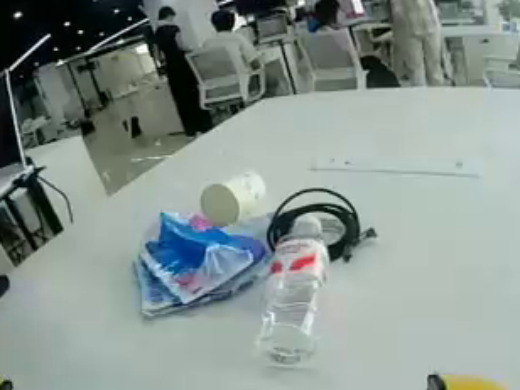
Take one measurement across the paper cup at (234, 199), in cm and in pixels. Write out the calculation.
Actual span ≈ 9.2 cm
Edge pixels: (203, 210), (264, 189)
Span in pixels = √((264 − 203)² + (210 − 189)²) = 65 px
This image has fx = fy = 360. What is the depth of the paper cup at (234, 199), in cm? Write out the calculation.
Distance from the camera = focal length × actual span / span in pixels = 360 × 9.2 / 65 = 51.0 cm
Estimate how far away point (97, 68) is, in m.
5.08
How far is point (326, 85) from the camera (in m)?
2.43
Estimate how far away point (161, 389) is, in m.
0.30
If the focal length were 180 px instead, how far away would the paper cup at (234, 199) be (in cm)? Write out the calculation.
Distance from the camera = focal length × actual span / span in pixels = 180 × 9.2 / 65 = 25.5 cm
